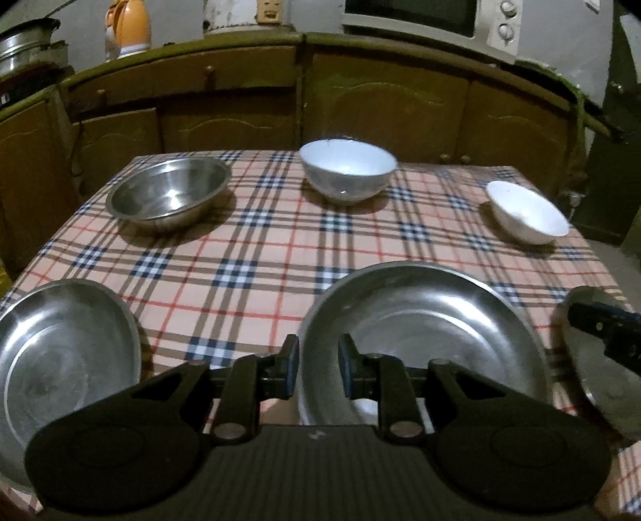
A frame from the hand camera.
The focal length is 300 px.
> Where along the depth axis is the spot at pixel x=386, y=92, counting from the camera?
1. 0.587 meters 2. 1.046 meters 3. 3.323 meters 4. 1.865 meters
1. 0.587 meters
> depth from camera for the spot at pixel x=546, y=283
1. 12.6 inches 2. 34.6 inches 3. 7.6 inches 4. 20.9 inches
1. 12.6 inches
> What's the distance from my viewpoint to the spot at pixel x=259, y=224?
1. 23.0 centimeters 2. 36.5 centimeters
2. 36.5 centimeters
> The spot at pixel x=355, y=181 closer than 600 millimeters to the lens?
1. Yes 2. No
1. Yes
